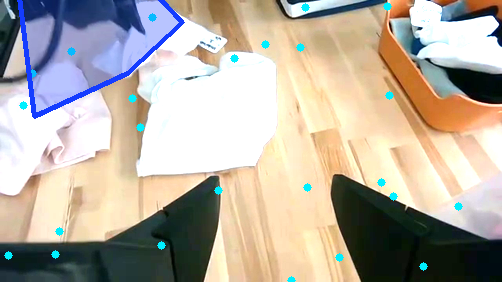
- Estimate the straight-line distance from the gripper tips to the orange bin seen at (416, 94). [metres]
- It's 0.313 m.
